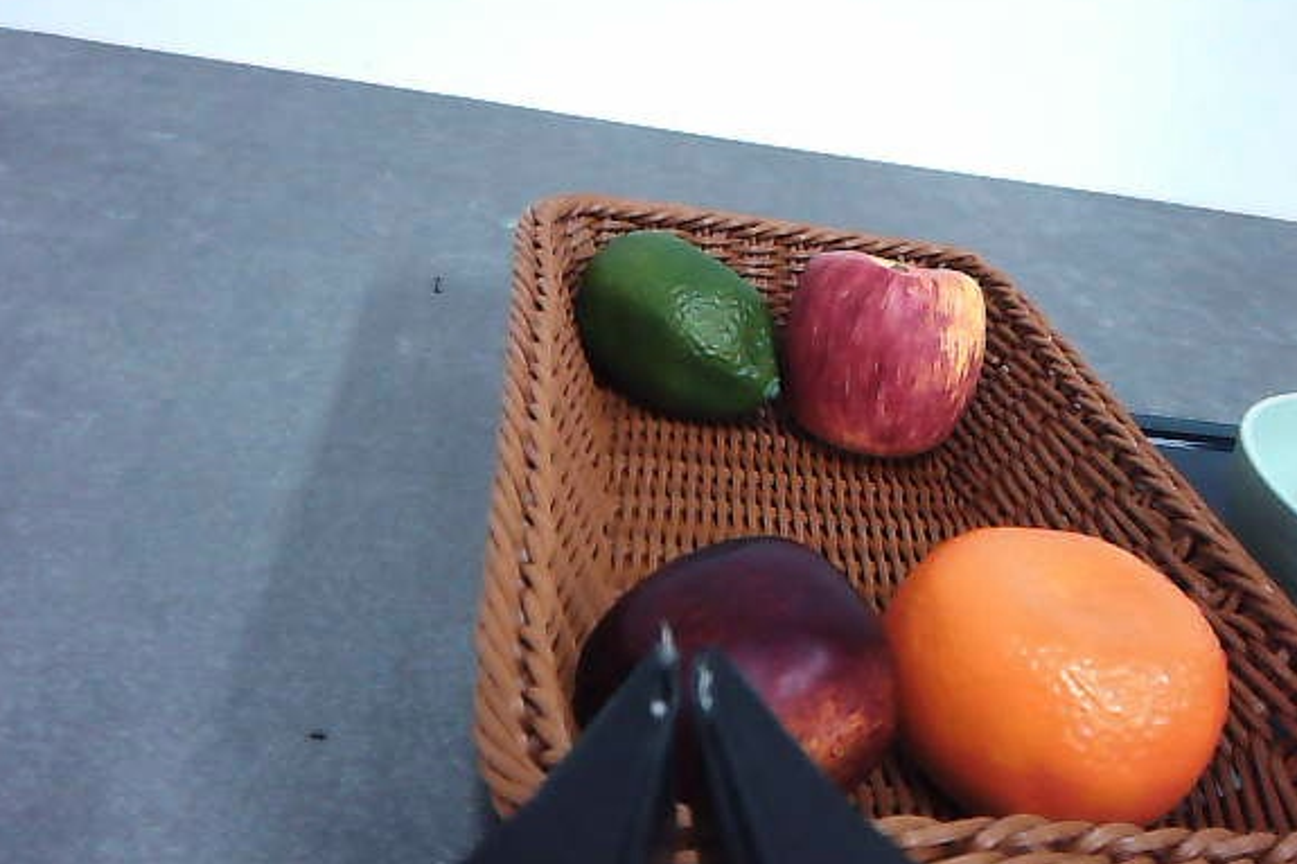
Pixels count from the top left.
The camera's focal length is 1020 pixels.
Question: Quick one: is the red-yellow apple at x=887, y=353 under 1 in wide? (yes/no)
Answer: no

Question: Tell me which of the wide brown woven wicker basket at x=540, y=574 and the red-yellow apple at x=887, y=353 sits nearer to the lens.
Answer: the wide brown woven wicker basket

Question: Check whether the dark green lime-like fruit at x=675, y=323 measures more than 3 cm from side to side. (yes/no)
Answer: yes

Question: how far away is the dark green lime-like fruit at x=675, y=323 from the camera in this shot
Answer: 348 mm

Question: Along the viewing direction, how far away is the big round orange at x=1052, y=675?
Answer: 215 mm

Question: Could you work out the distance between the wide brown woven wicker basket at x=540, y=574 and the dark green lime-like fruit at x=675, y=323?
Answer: 152 mm

